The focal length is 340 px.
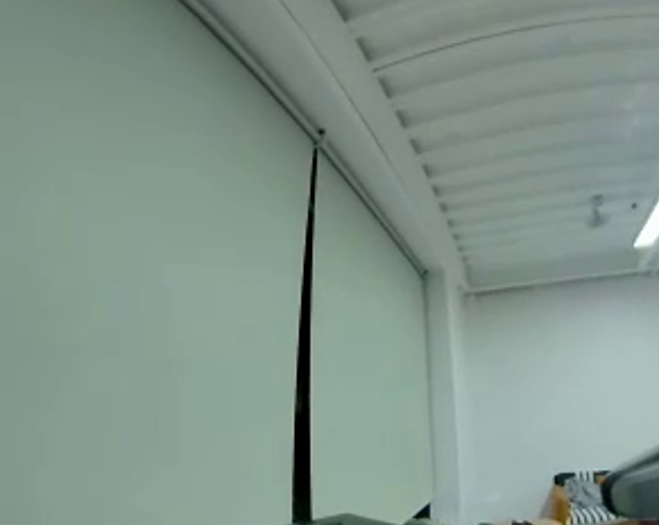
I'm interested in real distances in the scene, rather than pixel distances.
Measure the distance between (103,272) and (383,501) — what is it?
5.450 ft

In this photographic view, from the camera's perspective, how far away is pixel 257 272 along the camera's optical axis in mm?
1184

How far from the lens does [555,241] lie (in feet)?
10.171

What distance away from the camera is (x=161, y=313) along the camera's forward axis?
0.829 meters

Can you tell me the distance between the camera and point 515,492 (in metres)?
2.696

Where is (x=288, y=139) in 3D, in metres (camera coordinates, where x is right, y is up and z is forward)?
(-0.184, 0.552, 1.567)

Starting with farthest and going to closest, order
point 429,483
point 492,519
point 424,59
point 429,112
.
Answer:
1. point 492,519
2. point 429,483
3. point 429,112
4. point 424,59

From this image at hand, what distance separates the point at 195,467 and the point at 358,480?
911 millimetres

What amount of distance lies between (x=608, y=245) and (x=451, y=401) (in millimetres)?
2447

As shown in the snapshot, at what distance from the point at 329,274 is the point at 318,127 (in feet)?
2.443

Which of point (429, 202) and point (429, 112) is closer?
point (429, 112)

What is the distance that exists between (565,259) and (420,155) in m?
2.386

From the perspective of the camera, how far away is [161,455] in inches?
27.32

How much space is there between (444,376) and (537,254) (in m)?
1.853

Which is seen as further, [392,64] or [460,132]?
[460,132]

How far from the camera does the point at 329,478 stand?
1174 mm

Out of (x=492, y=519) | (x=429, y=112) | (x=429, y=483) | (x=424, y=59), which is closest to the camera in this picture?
(x=424, y=59)

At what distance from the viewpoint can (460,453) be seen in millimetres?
2380

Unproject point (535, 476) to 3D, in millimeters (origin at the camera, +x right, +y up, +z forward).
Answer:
(2147, -2148, 2676)

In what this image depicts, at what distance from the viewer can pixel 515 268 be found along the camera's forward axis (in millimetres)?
3664

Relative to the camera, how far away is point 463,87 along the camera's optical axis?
180.8 cm

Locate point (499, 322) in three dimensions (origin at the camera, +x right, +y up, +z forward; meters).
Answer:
(1.957, -0.629, 3.616)
